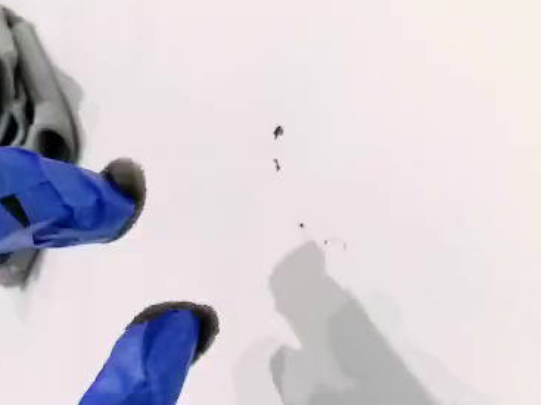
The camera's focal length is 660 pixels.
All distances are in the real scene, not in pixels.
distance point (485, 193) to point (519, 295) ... 19 mm
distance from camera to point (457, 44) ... 128 mm
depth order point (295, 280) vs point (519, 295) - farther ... point (295, 280)
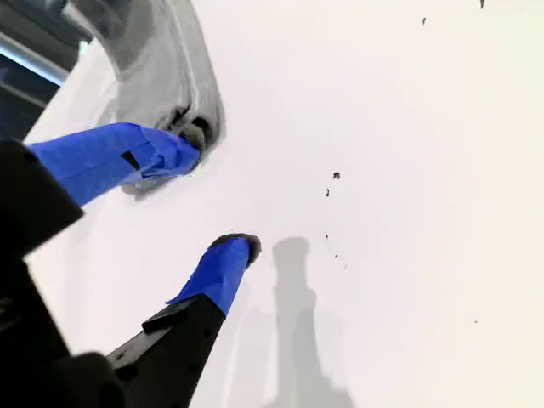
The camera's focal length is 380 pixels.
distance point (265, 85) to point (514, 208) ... 159 mm
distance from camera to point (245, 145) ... 229 mm
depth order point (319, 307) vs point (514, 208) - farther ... point (319, 307)
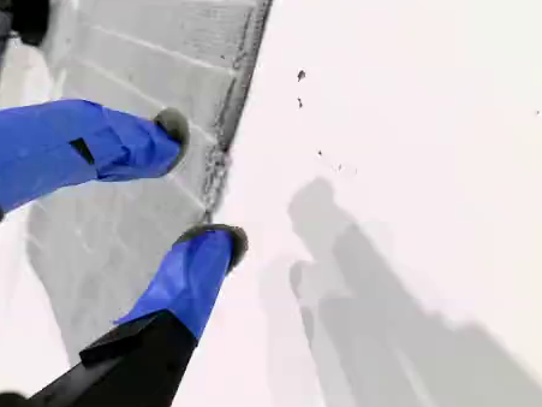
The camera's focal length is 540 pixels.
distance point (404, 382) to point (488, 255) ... 35 mm
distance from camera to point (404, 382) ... 122 mm
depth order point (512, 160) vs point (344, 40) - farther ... point (344, 40)
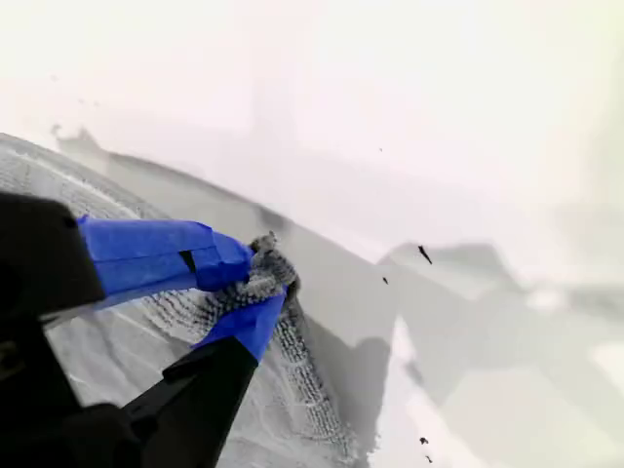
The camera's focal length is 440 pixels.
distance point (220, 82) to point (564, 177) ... 120 mm
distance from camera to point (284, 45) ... 150 mm
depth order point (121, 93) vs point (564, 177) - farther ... point (121, 93)
